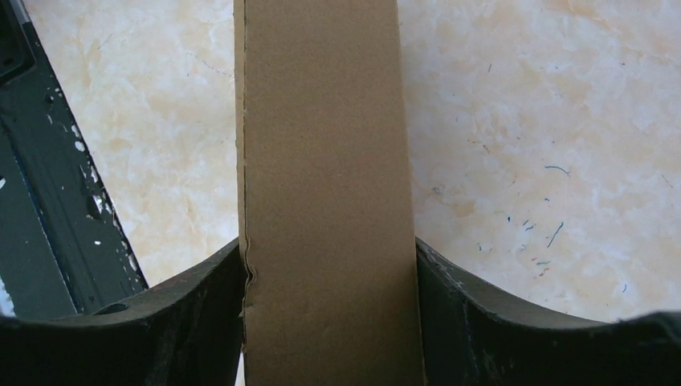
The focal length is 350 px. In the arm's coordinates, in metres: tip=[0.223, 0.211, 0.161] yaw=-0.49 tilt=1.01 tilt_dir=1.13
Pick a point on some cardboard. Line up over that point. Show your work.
Cardboard: at (327, 217)
Where the gripper would land: (331, 243)
Error right in the picture ~ 0.002 m
Error up in the picture ~ 0.008 m
Picture right, in the arm's axes = (cos(yaw), sin(yaw)) = (cos(-0.49), sin(-0.49)) = (0.882, -0.471)
Picture up, in the arm's axes = (-sin(yaw), cos(yaw)) = (0.471, 0.882)
Move = error right * picture right + error up * picture up = 0.002 * (0.882, -0.471) + 0.008 * (0.471, 0.882) = (0.006, 0.006) m
Target = tip + move = (0.223, 0.211) + (0.006, 0.006) = (0.229, 0.217) m
Distance to move = sqrt(0.006**2 + 0.006**2) = 0.008 m
Lined up before moving (within 0.02 m)? 0.008 < 0.02, so yes
